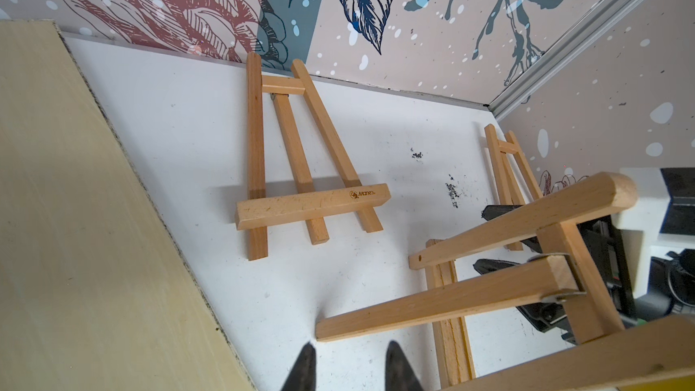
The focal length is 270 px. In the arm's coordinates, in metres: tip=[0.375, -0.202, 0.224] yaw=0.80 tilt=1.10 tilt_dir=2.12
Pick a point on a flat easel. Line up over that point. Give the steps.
Flat easel: pixel (311, 209)
Where the gripper would land: (252, 375)
Error right in the picture: about 0.030 m
Error up in the picture: about 0.147 m
Picture right, in the arm's axes = (cos(yaw), sin(yaw)) = (cos(0.80), sin(0.80)) = (0.697, 0.717)
Picture up, in the arm's axes = (-sin(yaw), cos(yaw)) = (-0.717, 0.697)
Move = error right * picture right + error up * picture up = 0.030 * (0.697, 0.717) + 0.147 * (-0.717, 0.697) = (-0.084, 0.124) m
Goal = tip + move = (0.375, -0.202) + (-0.084, 0.124) = (0.291, -0.078) m
Length of the move = sqrt((-0.084)^2 + 0.124^2) = 0.150 m
Already lined up (within 0.02 m)? 0.150 >= 0.02, so no
